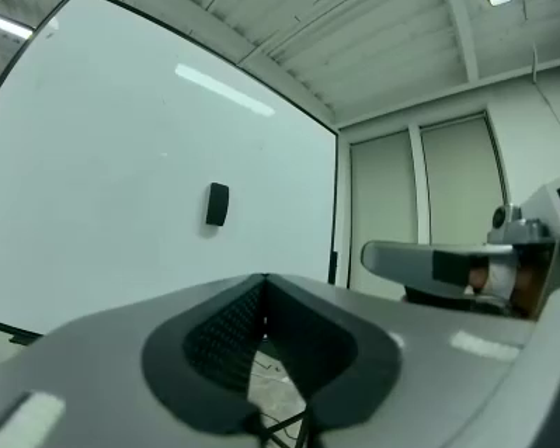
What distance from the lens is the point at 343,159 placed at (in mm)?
2270

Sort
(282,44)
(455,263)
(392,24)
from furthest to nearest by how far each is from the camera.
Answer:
(282,44) > (392,24) > (455,263)

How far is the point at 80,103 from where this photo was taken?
292mm

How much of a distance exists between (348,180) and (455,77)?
1523 mm

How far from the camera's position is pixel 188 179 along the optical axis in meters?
0.48

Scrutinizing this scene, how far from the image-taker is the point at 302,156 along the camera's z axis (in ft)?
2.44

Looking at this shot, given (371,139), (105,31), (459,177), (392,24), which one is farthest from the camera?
(371,139)

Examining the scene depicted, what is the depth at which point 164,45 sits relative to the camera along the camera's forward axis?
1.288 feet

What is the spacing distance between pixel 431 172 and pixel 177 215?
2.17 m

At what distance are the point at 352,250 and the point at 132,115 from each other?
2.22 m

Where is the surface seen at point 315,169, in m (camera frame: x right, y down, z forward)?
(0.137, -0.208, 0.790)

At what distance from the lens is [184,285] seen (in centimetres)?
48.2

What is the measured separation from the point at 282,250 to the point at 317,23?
1682 mm

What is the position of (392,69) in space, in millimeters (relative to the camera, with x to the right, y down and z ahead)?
(1069, -1355, 1485)

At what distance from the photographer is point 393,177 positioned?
1986 millimetres

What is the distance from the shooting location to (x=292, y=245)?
0.71 m

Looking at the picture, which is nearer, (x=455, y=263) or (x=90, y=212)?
(x=455, y=263)

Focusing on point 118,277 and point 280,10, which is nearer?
point 118,277

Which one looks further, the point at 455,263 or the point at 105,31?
the point at 105,31

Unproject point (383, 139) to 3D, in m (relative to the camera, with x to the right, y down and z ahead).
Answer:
(1.157, -0.879, 2.073)

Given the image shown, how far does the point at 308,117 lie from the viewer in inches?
30.44

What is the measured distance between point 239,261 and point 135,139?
1.318 ft

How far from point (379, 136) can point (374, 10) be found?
132.5 cm
